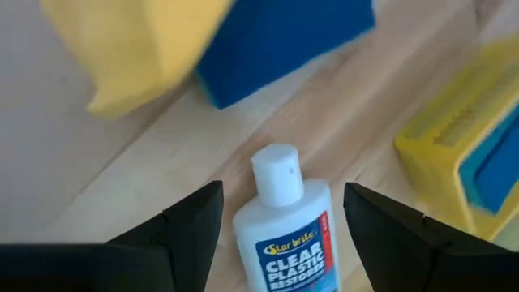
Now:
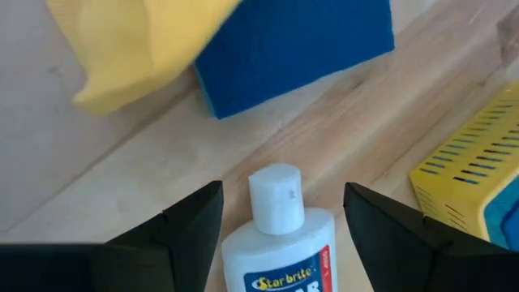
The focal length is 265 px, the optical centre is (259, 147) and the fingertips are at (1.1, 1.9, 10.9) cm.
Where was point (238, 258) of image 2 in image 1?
[249, 229]
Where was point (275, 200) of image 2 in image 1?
[276, 178]
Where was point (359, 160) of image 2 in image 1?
[349, 131]
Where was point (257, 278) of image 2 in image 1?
[267, 245]
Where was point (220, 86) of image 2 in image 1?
[219, 79]
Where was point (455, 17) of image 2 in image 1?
out of view
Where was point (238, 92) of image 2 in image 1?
[236, 83]
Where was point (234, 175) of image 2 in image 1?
[238, 156]
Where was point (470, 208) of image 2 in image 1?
[447, 167]
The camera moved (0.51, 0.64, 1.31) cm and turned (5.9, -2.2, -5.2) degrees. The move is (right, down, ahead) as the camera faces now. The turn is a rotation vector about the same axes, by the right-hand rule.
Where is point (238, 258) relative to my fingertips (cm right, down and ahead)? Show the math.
Match in image 1: (249, 229)
Lens distortion: small
Corrected for the turn = (249, 229) rotated by (-5.9, 2.2, 5.2) degrees = (250, 259)
Disparity in x = 250 − 238 = 12 px
Pixels from centre = 250 − 259 = -9 px
Depth = (focal length × move right − pixels from centre × move ahead) ÷ disparity = (265 × 0.51 − (-9) × 1.31) ÷ 12 = (135.15 − (-11.79)) ÷ 12 = 146.94 ÷ 12 = 12.2 cm
Right of the camera = (x − centre x) × depth ÷ focal length = (238 − 259) × 12.2 ÷ 265 = -1.0 cm
Down from the camera = (y − centre y) × depth ÷ focal length = (258 − 147) × 12.2 ÷ 265 = 5.1 cm
From the fingertips = (right, down, depth) − fingertips = (-1.0, 5.1, 12.2) − (1.1, 1.9, 10.9) = (-2.1, 3.2, 1.3) cm
Is that point where the fingertips would close? no
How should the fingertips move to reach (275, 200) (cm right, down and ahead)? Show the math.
Match in image 1: (276, 178)
Lens distortion: small
Corrected for the turn = (276, 178) rotated by (-5.9, 2.2, 5.2) degrees = (282, 208)
Disparity in y = 208 − 200 = 8 px, too small to triangulate
Depth ≈ 13.0 cm
Right of the camera = (x − centre x) × depth ÷ focal length = (275 − 259) × 13.0 ÷ 265 = 0.8 cm
Down from the camera = (y − centre y) × depth ÷ focal length = (200 − 147) × 13.0 ÷ 265 = 2.6 cm
From the fingertips = (right, down, depth) − fingertips = (0.8, 2.6, 13.0) − (1.1, 1.9, 10.9) = (-0.3, 0.7, 2.1) cm
Is that point where the fingertips would close? no
